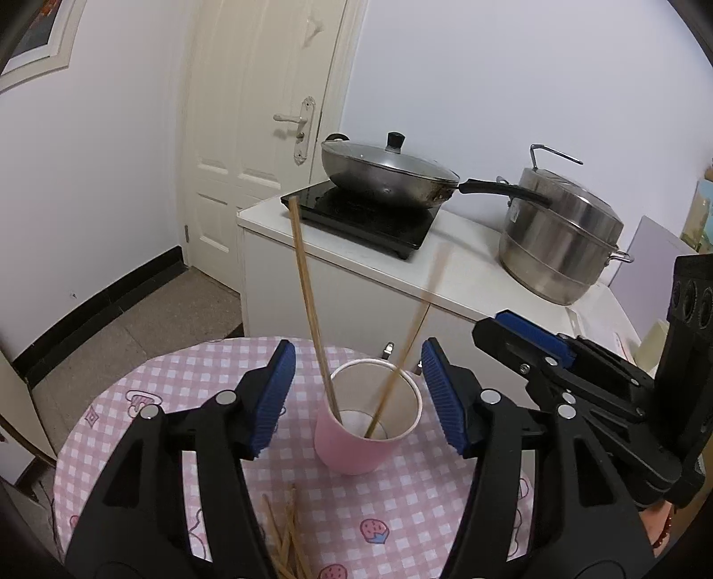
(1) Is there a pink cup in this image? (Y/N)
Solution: Y
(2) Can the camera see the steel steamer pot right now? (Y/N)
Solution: Y
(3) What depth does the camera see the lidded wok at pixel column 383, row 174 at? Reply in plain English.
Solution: Somewhere near 18.4 inches.
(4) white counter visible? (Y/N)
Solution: Y
